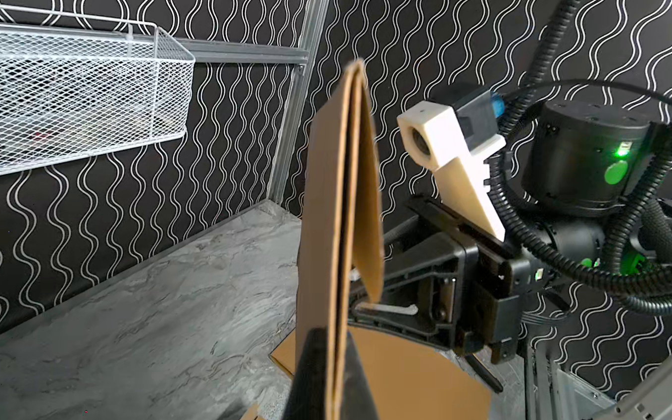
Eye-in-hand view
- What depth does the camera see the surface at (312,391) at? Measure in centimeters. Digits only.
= 7.4
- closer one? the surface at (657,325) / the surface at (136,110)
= surface at (136,110)
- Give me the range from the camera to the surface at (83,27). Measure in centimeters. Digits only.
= 41.3
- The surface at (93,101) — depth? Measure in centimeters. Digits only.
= 34.3
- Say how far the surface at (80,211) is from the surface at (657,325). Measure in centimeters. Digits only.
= 102.6
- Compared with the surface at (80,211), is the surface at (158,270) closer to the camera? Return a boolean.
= False
